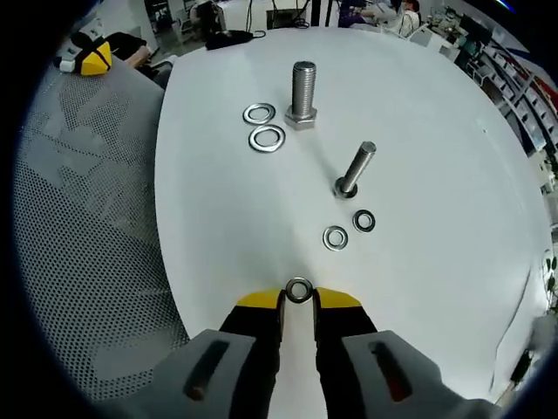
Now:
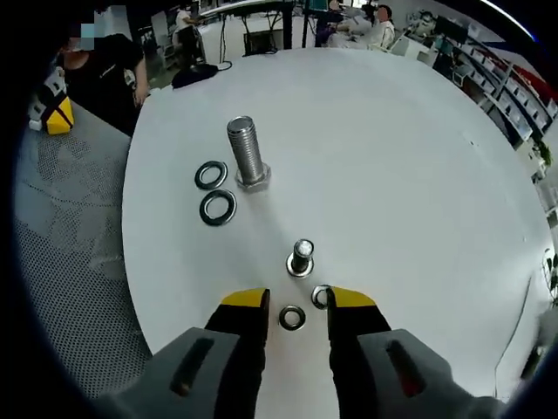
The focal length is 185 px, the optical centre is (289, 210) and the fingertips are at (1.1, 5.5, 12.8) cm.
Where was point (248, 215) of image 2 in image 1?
[296, 146]
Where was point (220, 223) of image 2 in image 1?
[270, 150]
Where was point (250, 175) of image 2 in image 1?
[302, 111]
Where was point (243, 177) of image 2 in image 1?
[294, 114]
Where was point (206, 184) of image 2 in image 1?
[254, 121]
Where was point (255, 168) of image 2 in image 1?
[306, 106]
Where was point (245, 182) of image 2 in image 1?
[295, 118]
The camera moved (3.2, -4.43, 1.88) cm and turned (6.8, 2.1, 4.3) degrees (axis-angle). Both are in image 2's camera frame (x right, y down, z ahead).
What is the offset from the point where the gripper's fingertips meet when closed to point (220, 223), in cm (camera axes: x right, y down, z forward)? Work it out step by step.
In image 1: (270, 150)
Lens distortion: small
Corrected for the turn = (270, 150) rotated by (-6.8, -2.1, -4.3) degrees = (260, 175)
Shift in y = 175 − 223 = -48 px
Pixels from centre = 175 − 210 = -35 px
Depth = (focal length × move down − pixels from centre × move ahead) / shift = (185 × (-4.43) − (-35) × 1.88) / (-48) = (-819.55 − (-65.8)) / (-48) = -753.75 / (-48) = 15.7 cm
Right of the camera ≈ -6.2 cm
Down from the camera ≈ 1.2 cm
From the fingertips = (right, down, depth) − fingertips = (-6.2, 1.2, 15.7) − (1.1, 5.5, 12.8) = (-7.3, -4.3, 2.9) cm
Is that point where the fingertips would close? no
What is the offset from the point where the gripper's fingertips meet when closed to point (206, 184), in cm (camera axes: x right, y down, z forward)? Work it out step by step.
In image 1: (254, 121)
Lens distortion: too large to triangulate
Depth by eye ≈ 16.7 cm
Right of the camera ≈ -8.2 cm
Down from the camera ≈ -2.5 cm
From the fingertips = (right, down, depth) − fingertips = (-8.2, -2.5, 16.7) − (1.1, 5.5, 12.8) = (-9.3, -8.0, 3.9) cm
Is that point where the fingertips would close? no
